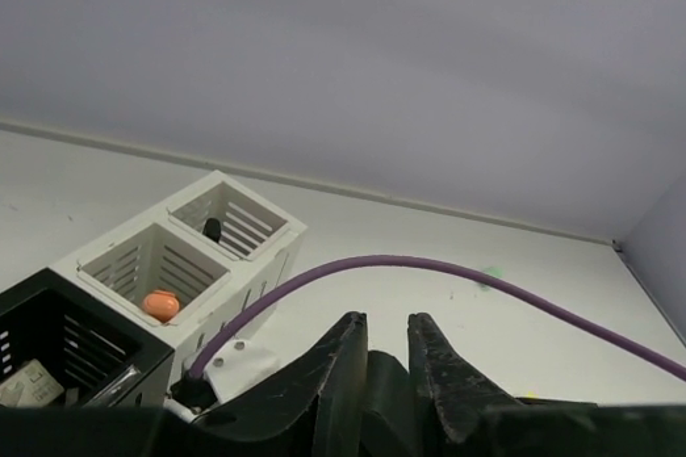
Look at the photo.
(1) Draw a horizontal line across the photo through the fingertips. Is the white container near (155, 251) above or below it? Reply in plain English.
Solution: The white container near (155, 251) appears above the fingertips in the photo.
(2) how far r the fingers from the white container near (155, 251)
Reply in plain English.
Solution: The distance separating the white container near (155, 251) from the fingertips is 0.345 m.
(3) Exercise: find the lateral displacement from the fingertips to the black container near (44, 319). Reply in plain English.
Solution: Measured left/right from the fingertips, the black container near (44, 319) sits 0.235 m to the left.
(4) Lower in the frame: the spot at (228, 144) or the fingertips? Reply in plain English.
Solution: The fingertips are lower in the frame.
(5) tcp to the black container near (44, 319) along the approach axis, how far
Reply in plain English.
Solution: The black container near (44, 319) lies ahead of the gripper tips, along the gripper axis, by 0.104 m.
